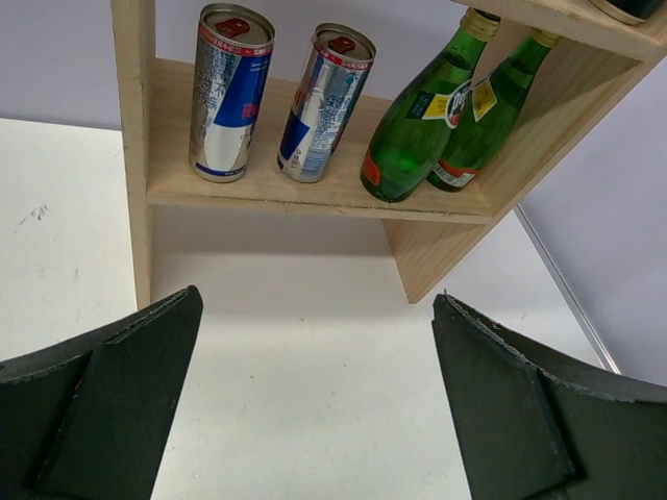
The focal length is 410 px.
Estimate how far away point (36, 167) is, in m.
0.55
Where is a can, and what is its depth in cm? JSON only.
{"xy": [235, 39], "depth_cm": 27.4}
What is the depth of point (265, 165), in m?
0.40
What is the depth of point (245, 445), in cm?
44.6
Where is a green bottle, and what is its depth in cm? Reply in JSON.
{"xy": [413, 132], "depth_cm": 36.0}
